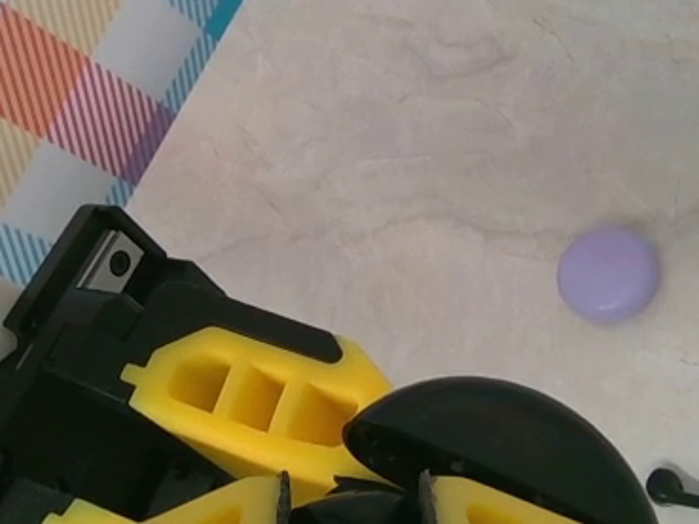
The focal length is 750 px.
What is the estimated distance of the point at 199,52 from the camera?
76.2 centimetres

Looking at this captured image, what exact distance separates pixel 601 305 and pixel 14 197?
0.546m

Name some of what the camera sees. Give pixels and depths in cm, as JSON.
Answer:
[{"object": "open lid", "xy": [502, 445], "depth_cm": 10.1}, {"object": "lavender round case", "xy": [609, 273], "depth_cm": 37.2}]

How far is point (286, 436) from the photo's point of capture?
0.417 feet

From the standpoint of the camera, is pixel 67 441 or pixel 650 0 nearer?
pixel 67 441

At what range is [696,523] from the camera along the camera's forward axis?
33.0 cm

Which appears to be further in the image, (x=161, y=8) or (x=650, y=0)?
(x=161, y=8)

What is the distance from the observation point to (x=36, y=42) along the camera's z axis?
651mm

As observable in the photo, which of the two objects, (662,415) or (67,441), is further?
(662,415)

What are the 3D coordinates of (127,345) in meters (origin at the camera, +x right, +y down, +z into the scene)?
(-0.041, 0.015, 0.138)

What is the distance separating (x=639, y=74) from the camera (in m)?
0.422

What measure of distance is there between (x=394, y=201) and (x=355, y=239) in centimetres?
3.8

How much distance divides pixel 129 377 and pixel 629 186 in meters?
0.335

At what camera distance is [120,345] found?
0.138 meters

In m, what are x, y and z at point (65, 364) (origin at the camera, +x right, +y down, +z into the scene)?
(-0.053, 0.019, 0.138)

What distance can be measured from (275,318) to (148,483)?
0.050 metres

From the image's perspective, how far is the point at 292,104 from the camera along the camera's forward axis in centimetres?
60.1

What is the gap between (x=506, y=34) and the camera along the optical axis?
492mm
